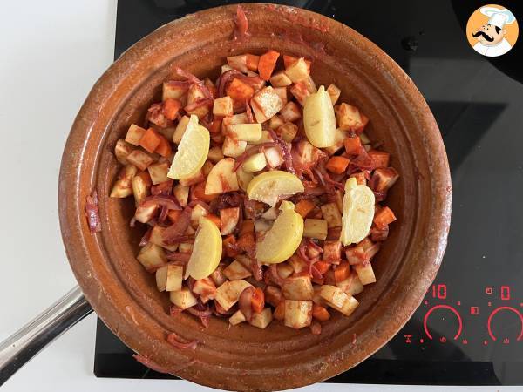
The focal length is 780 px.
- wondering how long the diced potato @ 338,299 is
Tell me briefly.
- Best guess, 1.4 in.
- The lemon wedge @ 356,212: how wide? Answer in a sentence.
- It measures about 1.0 in.
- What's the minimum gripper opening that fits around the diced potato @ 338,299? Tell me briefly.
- 0.7 in
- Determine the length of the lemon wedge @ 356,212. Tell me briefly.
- 2.2 in end to end.
